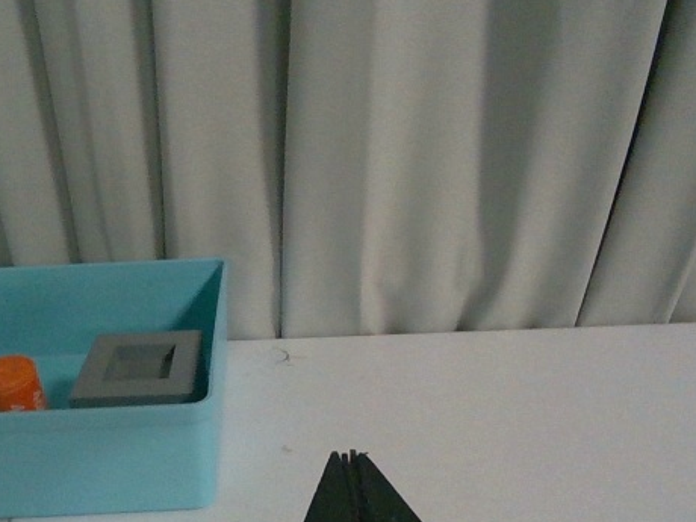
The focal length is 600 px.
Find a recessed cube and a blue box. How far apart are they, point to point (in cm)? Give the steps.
Recessed cube: at (129, 368), depth ≈ 47.7 cm
Blue box: at (159, 474), depth ≈ 42.0 cm
Gap across the image ≈ 7.9 cm
Depth gap = 47.7 - 42.0 = 5.7 cm
Distance = sqrt(gap across the image^2 + depth gap^2) = sqrt(7.9^2 + 5.7^2) = 9.7 cm
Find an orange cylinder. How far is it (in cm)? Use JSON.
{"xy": [8, 385], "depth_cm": 44.7}
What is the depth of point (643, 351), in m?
0.61
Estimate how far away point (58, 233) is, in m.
0.58
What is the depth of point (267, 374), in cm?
59.4
